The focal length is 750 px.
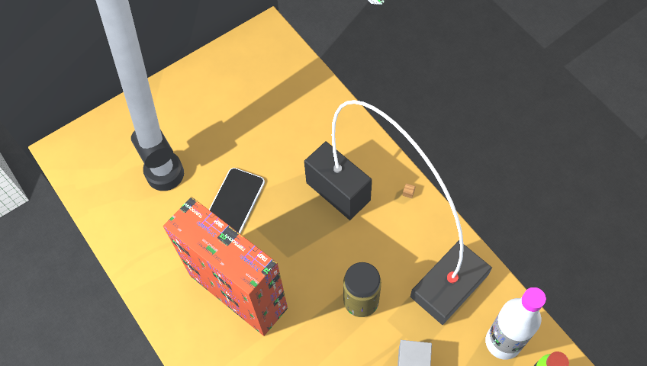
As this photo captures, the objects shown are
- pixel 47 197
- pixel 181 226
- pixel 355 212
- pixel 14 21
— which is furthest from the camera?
pixel 47 197

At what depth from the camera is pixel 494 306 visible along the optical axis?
1277 millimetres

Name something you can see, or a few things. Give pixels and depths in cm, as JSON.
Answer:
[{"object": "phone", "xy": [236, 197], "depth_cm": 137.4}, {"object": "jar", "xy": [362, 289], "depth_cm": 117.7}, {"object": "bottle", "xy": [516, 324], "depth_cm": 109.9}, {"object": "box", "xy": [228, 265], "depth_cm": 108.8}]

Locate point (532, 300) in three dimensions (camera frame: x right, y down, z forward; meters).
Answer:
(0.288, 0.162, 1.042)

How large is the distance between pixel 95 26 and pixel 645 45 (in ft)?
6.19

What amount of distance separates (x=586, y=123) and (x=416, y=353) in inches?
56.08

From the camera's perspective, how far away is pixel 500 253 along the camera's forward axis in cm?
217.8

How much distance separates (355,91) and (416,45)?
0.27 metres

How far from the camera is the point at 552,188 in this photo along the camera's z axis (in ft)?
7.44

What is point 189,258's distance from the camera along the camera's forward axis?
1.18 m

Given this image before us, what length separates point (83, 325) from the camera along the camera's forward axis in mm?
2114

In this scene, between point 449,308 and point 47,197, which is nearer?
point 449,308

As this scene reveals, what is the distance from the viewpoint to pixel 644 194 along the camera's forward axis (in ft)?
7.38

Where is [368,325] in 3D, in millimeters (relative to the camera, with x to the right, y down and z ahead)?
(76, 239, 1268)

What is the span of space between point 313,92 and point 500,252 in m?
0.96

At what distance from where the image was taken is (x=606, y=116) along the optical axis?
237.5 cm

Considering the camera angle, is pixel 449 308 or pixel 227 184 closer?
pixel 449 308

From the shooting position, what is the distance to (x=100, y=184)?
1.40 meters
